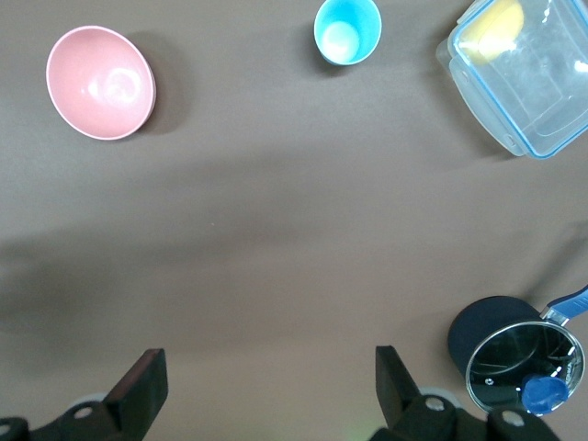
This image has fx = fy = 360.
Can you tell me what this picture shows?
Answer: A pink bowl, a light blue cup, a clear container with something yellow in it, and a dark pot holding a blue object sit on a plain greyish surface, with black gripper fingers at the bottom edge.
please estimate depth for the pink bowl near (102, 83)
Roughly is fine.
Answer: 19 inches
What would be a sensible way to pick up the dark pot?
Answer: Grip it by its handle and keep it level so the blue item inside doesn't fall out.
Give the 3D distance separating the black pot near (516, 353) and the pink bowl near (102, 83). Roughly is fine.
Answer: 28 inches
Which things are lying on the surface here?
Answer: Bowl, cup, clear container, pot
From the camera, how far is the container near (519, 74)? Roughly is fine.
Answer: 17 inches
